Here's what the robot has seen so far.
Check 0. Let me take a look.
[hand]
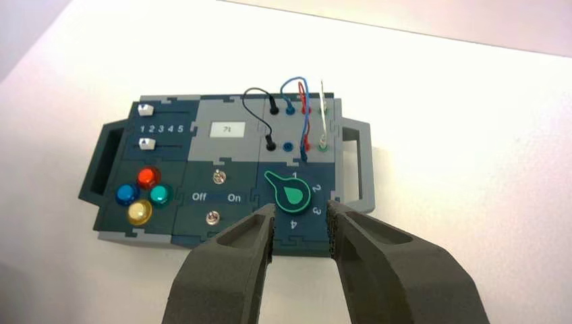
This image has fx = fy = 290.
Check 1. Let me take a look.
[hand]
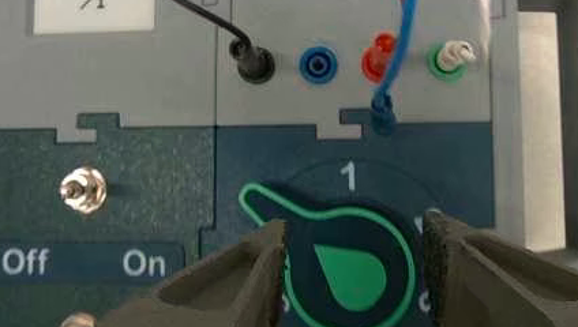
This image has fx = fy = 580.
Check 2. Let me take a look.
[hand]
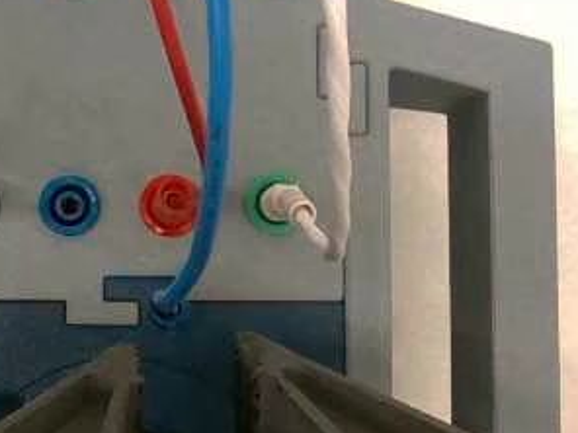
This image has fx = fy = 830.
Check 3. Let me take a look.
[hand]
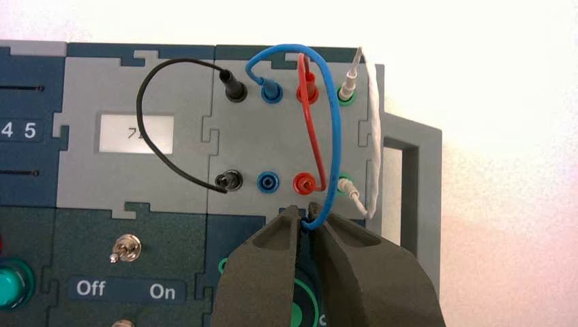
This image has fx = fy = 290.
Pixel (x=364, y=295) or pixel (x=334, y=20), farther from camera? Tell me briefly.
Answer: Pixel (x=334, y=20), I'd say.
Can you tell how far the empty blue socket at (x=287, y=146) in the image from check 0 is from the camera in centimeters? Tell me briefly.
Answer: 38.3 cm or so.
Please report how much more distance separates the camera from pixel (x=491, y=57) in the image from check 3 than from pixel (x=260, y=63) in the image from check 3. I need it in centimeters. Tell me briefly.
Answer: Around 7.3 cm, I think.
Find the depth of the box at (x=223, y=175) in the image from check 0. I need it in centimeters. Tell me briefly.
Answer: About 37.5 cm from the camera.
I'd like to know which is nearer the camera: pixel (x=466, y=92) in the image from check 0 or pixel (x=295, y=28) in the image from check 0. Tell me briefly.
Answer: Pixel (x=466, y=92) in the image from check 0 is closer to the camera.
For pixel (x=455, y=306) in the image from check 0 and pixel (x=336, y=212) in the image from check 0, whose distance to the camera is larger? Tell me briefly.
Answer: pixel (x=336, y=212) in the image from check 0
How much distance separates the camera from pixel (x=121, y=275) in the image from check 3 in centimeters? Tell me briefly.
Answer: Pixel (x=121, y=275) in the image from check 3 sits about 18.3 cm away.
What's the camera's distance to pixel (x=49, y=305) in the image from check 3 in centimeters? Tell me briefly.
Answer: It's roughly 18.3 cm from the lens.
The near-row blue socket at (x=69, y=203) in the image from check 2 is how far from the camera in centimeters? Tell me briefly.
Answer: Somewhere near 18.2 cm.
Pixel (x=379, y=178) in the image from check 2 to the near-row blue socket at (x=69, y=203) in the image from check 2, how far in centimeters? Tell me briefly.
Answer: approx 7.0 cm
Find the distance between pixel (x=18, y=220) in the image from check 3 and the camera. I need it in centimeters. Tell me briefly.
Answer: Around 18.6 cm.
